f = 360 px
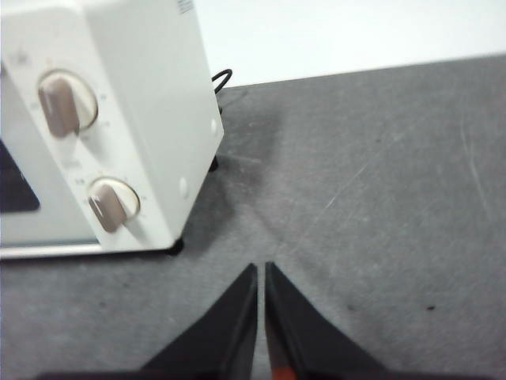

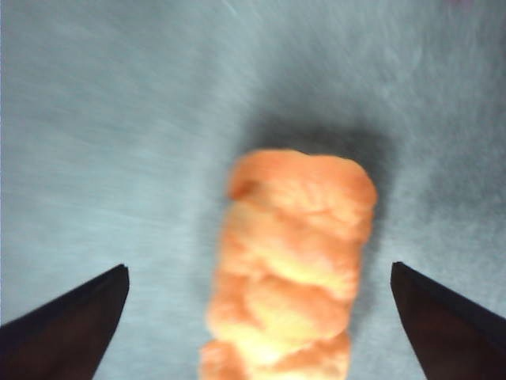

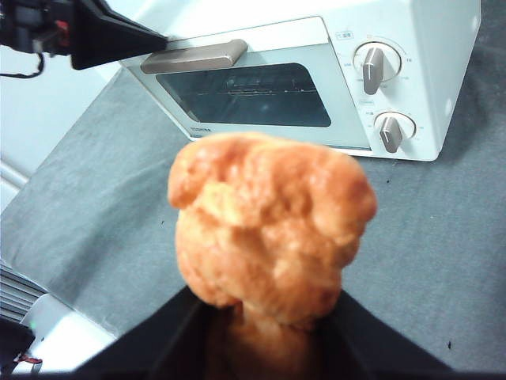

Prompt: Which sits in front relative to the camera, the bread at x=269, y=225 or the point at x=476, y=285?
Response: the bread at x=269, y=225

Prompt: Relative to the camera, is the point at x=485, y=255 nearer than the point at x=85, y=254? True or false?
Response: true

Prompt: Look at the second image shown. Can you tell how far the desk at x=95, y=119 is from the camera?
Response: 18.4 cm

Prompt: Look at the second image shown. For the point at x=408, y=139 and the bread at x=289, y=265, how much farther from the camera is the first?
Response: 2.6 cm

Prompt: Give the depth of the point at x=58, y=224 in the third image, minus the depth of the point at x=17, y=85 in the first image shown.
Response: 44.6 cm

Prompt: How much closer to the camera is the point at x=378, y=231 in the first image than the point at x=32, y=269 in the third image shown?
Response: 32.4 cm

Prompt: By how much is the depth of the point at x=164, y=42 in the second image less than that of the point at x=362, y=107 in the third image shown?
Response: 15.5 cm

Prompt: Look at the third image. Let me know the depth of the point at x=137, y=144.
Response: 69.5 cm

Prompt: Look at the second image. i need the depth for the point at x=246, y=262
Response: 13.0 cm

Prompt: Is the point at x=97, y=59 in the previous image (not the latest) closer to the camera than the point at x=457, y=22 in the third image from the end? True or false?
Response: true

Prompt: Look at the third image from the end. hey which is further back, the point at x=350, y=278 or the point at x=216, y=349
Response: the point at x=350, y=278

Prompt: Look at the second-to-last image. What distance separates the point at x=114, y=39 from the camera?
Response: 17.7 cm

